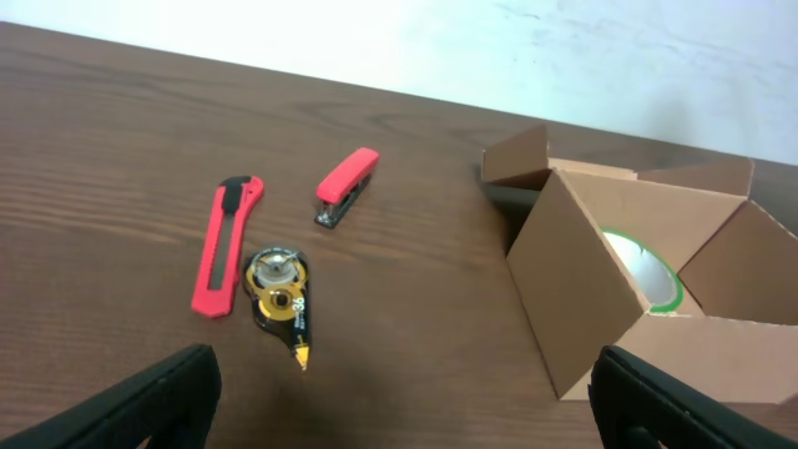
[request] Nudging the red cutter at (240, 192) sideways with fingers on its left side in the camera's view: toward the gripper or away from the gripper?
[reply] toward the gripper
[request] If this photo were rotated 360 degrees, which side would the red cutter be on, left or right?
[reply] left
